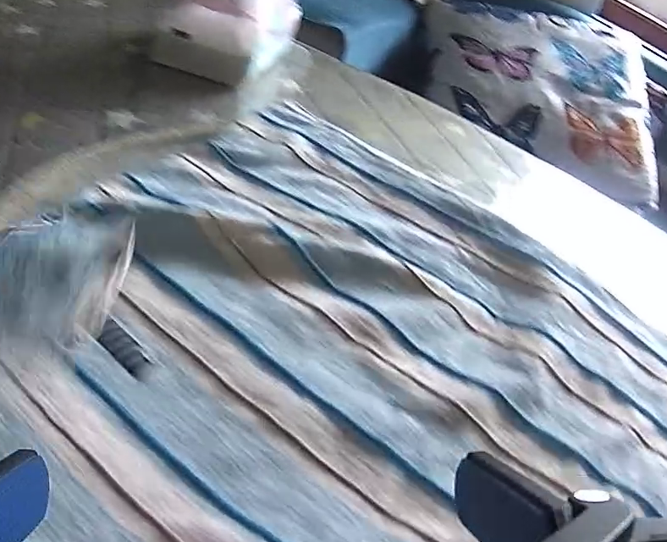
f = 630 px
> Report the depth value at the surface at (561, 338).
34.2cm.
> Please report the distance between the lens and the surface at (498, 513).
11.3cm.
> Tell me if the surface at (344, 445) is beyond 39cm from the camera.
No.
> Could you check which is nearer to the camera, the surface at (534, 301) or the surface at (500, 443)?
The surface at (500, 443).
> Camera-to-surface at (215, 164) range?
37.6cm.
> So how far away from us is the surface at (560, 264) in this picture?
40.1cm.
> Please compute the straight-line distance between the surface at (498, 513) and the surface at (561, 338).
24.9cm.
